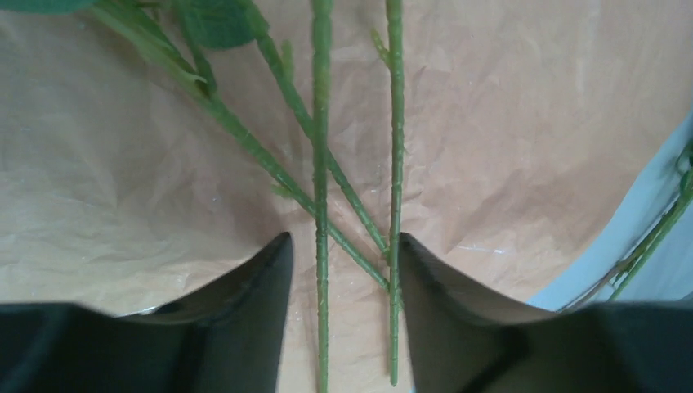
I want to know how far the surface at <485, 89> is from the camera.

Approximately 6.8 in.

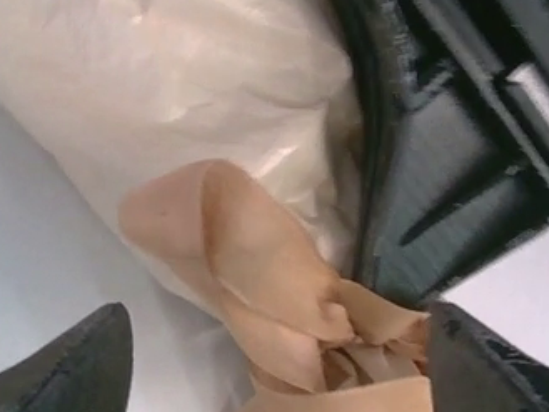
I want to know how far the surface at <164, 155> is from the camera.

Approximately 8.9 in.

